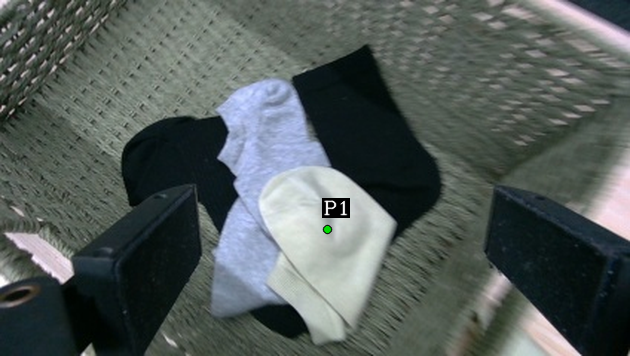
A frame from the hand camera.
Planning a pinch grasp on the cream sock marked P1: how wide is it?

0.081 meters

